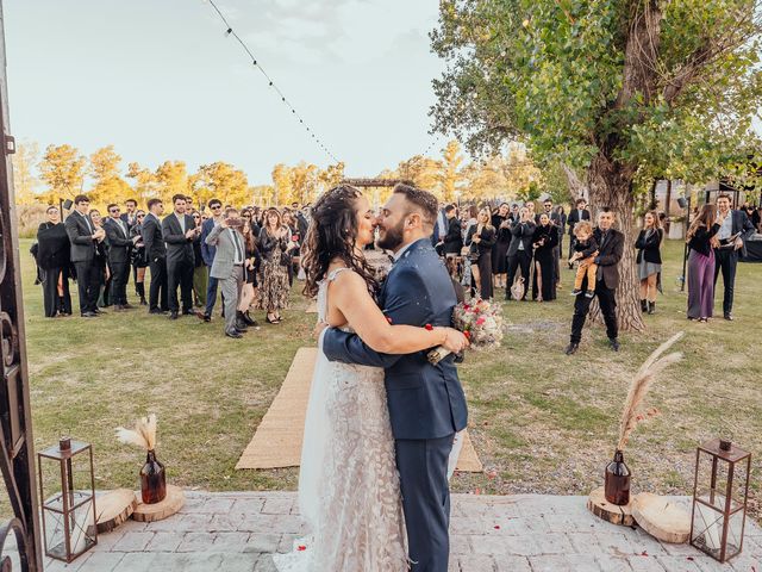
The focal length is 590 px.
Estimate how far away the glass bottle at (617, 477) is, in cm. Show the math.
Endpoints: (618, 449), (616, 505)
True size ≈ 35.5 cm
Apparent size = sqrt((618 - 616)^2 + (505 - 449)^2) = 56 px
Distance = focal length * true size / apparent size = 590 * 35.5 / 56 = 374.0 cm
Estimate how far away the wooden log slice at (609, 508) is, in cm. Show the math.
Endpoints: (589, 495), (635, 523)
True size ≈ 33.9 cm
Apparent size = sqrt((635 - 589)^2 + (523 - 495)^2) = 54 px
Distance = focal length * true size / apparent size = 590 * 33.9 / 54 = 370.4 cm
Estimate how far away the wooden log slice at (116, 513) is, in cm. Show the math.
Endpoints: (109, 489), (109, 532)
True size ≈ 25.7 cm
Apparent size = 532 - 489 = 43 px
Distance = focal length * true size / apparent size = 590 * 25.7 / 43 = 352.6 cm
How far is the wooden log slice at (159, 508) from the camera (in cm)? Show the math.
Endpoints: (132, 517), (184, 494)
True size ≈ 35.6 cm
Apparent size = sqrt((184 - 132)^2 + (517 - 494)^2) = 57 px
Distance = focal length * true size / apparent size = 590 * 35.6 / 57 = 368.5 cm
